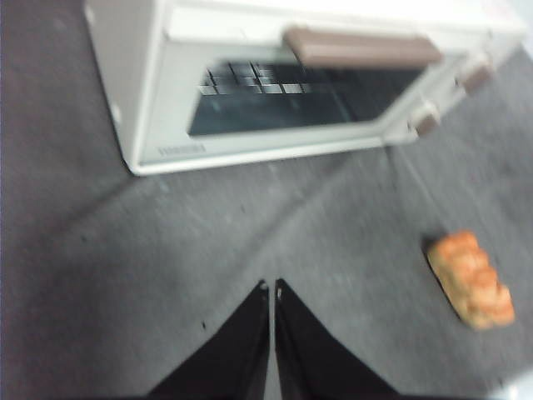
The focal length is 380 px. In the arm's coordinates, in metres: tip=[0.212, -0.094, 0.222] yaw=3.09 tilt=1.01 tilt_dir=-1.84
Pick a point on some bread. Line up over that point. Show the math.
Bread: pixel (473, 279)
Spot straight below the gripper: (185, 382)
Offset right in the picture ≈ 0.284 m
Offset up in the picture ≈ 0.110 m
Picture right, in the arm's axes = (cos(yaw), sin(yaw)) = (cos(3.09), sin(3.09)) = (-0.999, 0.052)
Picture up, in the arm's axes = (-sin(yaw), cos(yaw)) = (-0.052, -0.999)
Move = offset right * picture right + offset up * picture up = 0.284 * (-0.999, 0.052) + 0.110 * (-0.052, -0.999) = (-0.289, -0.095) m
Target = tip + move = (0.212, -0.094) + (-0.289, -0.095) = (-0.077, -0.189) m
Length of the move = sqrt((-0.289)^2 + (-0.095)^2) = 0.304 m
Lined up before the move (within 0.02 m)? 0.304 >= 0.02, so no
